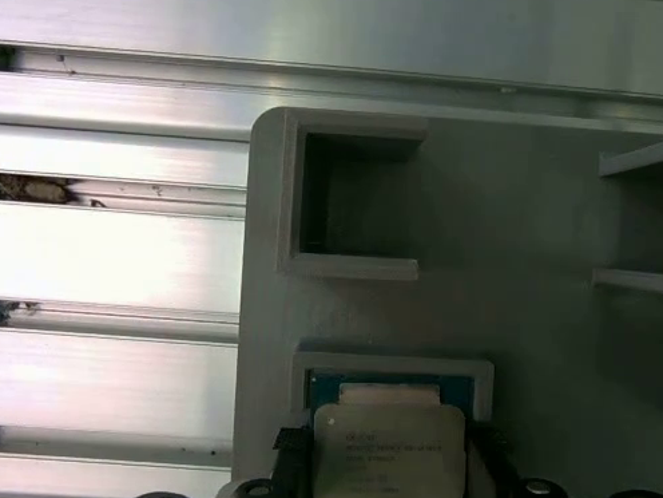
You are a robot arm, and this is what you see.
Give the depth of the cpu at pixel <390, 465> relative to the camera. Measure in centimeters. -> 14.2 cm
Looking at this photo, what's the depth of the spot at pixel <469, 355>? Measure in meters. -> 0.159 m
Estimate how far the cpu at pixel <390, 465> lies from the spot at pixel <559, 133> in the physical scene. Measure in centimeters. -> 10.8 cm
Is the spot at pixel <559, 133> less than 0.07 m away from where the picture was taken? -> No
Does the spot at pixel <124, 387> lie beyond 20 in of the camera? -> No
